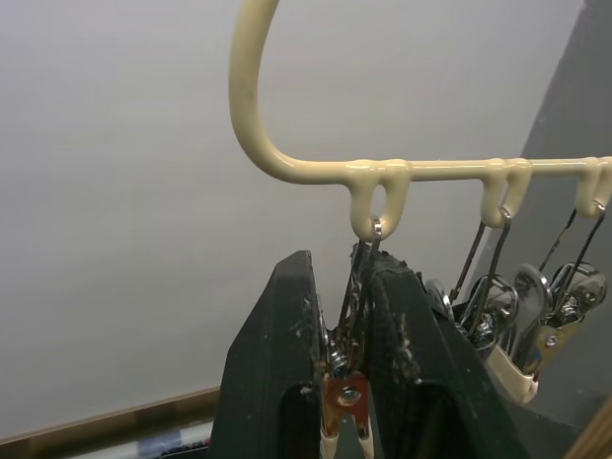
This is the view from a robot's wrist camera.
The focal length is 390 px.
From this vantage point, how far off is the end silver clip near x=351, y=336?
Roughly 3.5 in from the viewpoint.

From the camera, how far is the surface at x=405, y=361?
The surface at x=405, y=361 sits about 2.4 in away.

farther from camera: the surface at x=269, y=356 than the surface at x=384, y=169? (yes/no)
no

depth check: the surface at x=246, y=38 beyond the surface at x=68, y=425? (yes/no)
no

What distance separates the surface at x=246, y=38 from the end silver clip near x=351, y=336?
Close to 2.6 in.

Say the depth of the surface at x=262, y=304.
3.0 in.

Quick one: depth of the surface at x=261, y=37?
It's roughly 2.6 in from the lens.

Give me the direct distance from the surface at x=384, y=169 to the surface at x=68, y=425.
Roughly 39.2 in.

